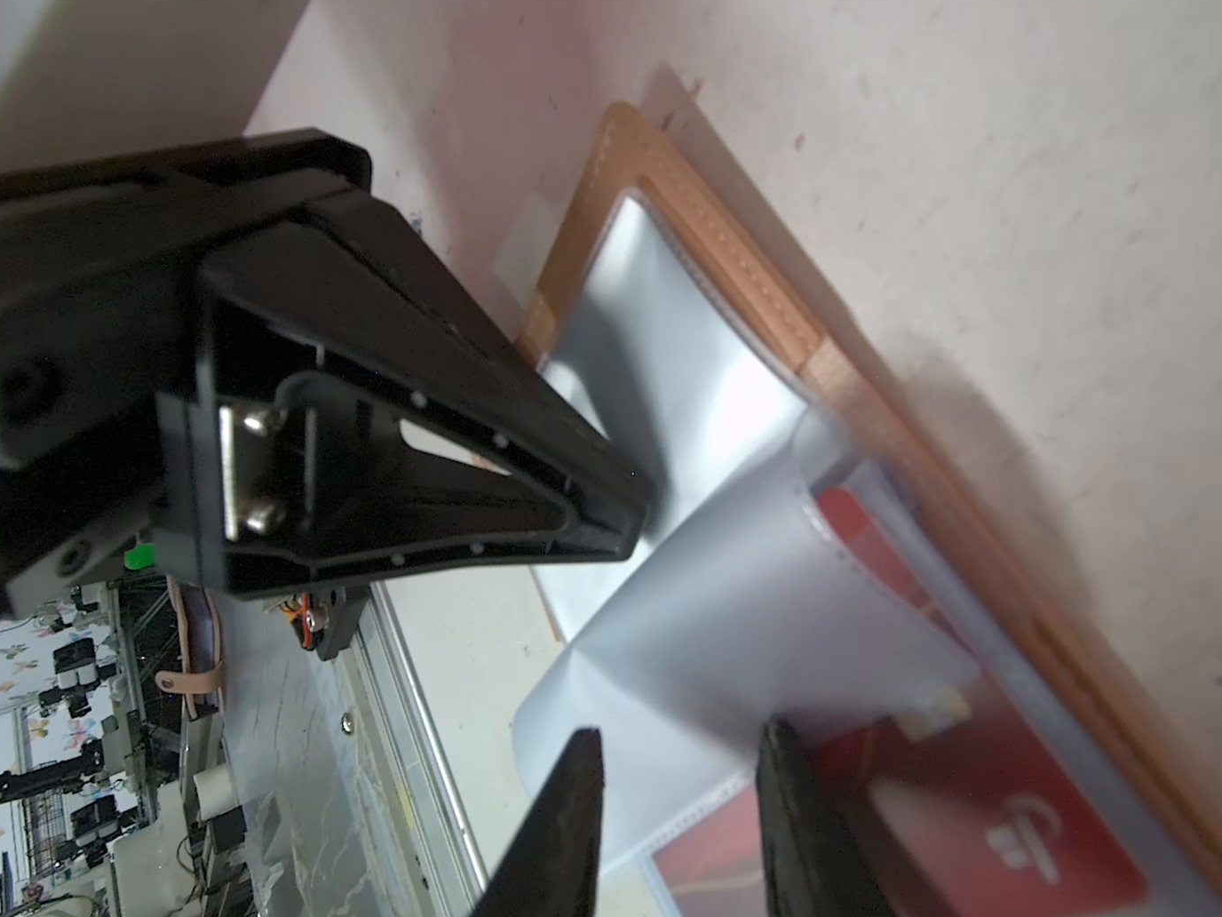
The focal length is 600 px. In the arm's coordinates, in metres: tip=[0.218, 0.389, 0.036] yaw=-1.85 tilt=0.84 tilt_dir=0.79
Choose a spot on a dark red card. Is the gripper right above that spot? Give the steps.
Dark red card: at (1016, 818)
Where the gripper would land: (714, 732)
Error right in the picture ≈ 0.045 m
Error up in the picture ≈ 0.004 m
Picture right, in the arm's axes = (cos(yaw), sin(yaw)) = (cos(-1.85), sin(-1.85)) = (-0.276, -0.961)
Picture up, in the arm's axes = (-sin(yaw), cos(yaw)) = (0.961, -0.276)
Move = error right × picture right + error up × picture up = 0.045 × (-0.276, -0.961) + 0.004 × (0.961, -0.276) = (-0.009, -0.044) m
Goal = tip + move = (0.218, 0.389) + (-0.009, -0.044) = (0.209, 0.345) m
Length of the move = √((-0.009)² + (-0.044)²) = 0.045 m
Lined up (within 0.02 m)? 0.045 ≥ 0.02, so no
